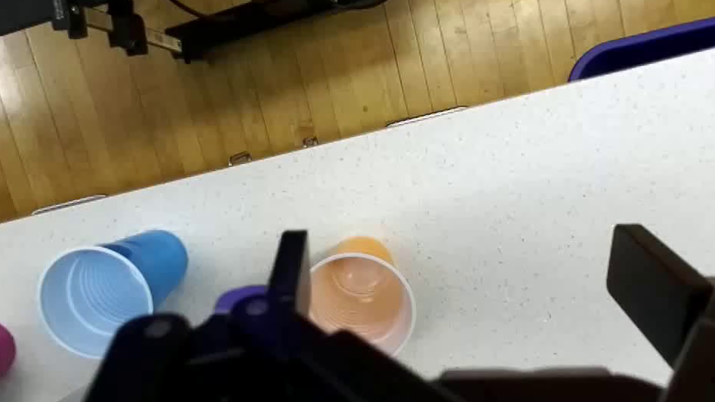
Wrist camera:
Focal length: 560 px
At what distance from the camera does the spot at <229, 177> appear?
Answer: 527mm
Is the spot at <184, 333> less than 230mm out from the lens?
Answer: Yes
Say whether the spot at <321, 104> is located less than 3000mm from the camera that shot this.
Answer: Yes
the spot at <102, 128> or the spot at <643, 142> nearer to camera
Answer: The spot at <643, 142>
